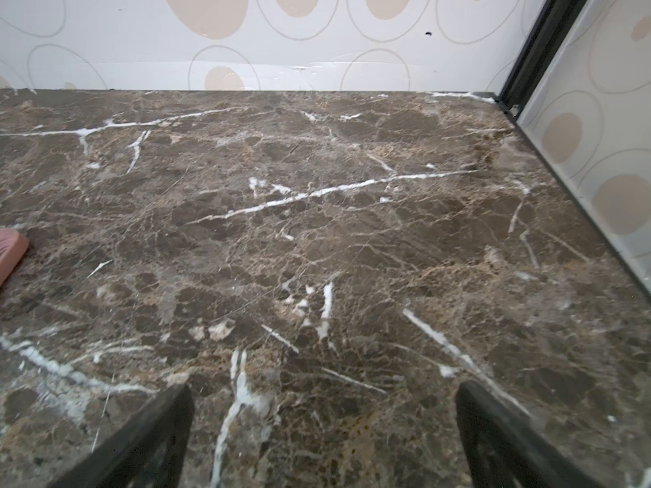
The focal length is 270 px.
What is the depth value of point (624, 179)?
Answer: 28 cm.
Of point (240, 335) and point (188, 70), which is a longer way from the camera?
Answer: Point (188, 70).
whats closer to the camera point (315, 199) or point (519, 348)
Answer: Point (519, 348).
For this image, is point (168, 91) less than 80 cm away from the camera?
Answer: Yes.
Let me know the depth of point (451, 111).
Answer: 34 cm.
